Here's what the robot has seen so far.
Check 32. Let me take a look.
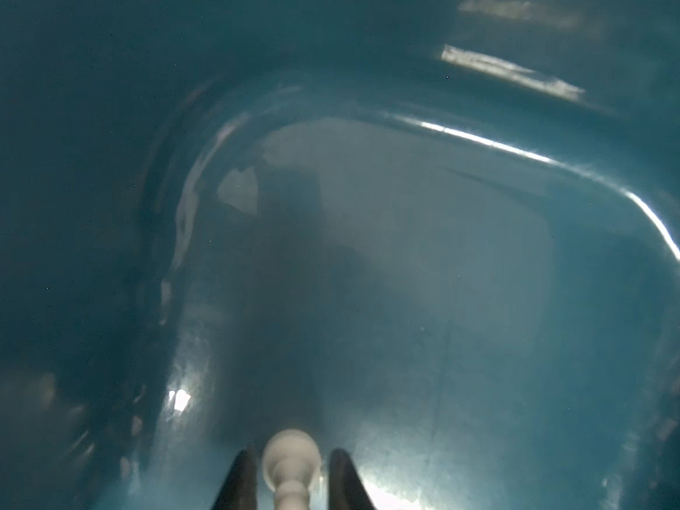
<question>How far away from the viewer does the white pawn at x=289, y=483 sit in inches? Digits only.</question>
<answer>3.6</answer>
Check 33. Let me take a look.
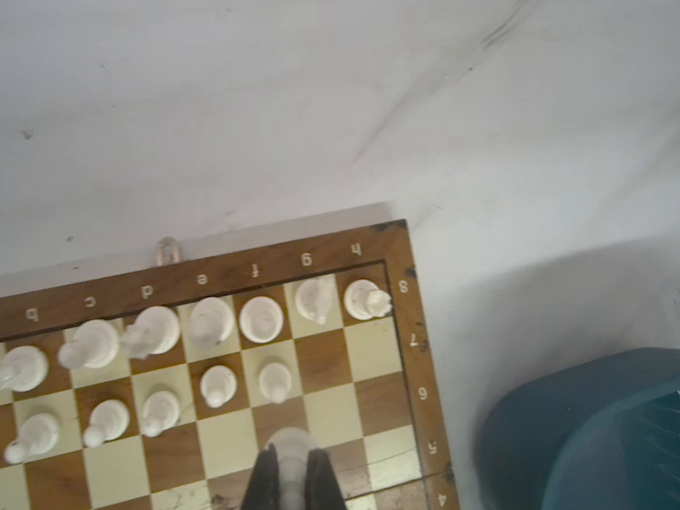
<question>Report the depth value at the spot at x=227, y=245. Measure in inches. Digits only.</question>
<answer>7.8</answer>
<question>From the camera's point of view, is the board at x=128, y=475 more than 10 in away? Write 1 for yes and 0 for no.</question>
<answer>0</answer>
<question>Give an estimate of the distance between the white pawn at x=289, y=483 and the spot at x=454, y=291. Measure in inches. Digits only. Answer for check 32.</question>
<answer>2.4</answer>
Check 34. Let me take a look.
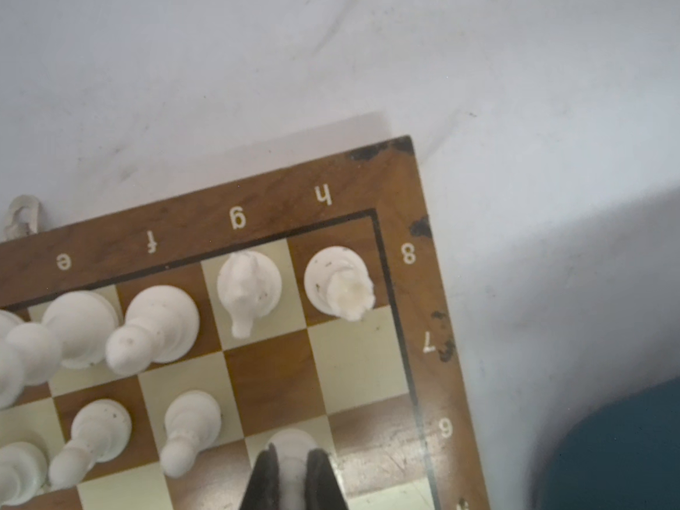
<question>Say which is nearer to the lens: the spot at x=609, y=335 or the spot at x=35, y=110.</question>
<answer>spot at x=35, y=110</answer>
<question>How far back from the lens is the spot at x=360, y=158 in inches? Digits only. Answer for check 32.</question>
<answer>3.9</answer>
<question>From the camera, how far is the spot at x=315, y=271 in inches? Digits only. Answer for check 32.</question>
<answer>4.0</answer>
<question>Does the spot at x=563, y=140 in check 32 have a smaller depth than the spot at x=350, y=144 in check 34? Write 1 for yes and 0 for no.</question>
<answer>1</answer>
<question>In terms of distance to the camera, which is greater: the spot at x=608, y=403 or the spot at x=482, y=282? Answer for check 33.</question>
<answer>spot at x=482, y=282</answer>
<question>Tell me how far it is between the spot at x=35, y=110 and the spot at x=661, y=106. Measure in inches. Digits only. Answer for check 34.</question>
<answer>8.1</answer>
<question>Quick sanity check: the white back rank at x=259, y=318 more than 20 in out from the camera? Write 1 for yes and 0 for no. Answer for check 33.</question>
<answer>0</answer>
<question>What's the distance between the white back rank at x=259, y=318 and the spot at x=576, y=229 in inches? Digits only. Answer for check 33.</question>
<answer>7.5</answer>
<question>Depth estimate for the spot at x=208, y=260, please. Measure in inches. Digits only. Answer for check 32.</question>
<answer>3.8</answer>
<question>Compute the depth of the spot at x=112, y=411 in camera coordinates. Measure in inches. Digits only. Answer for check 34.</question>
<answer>4.1</answer>
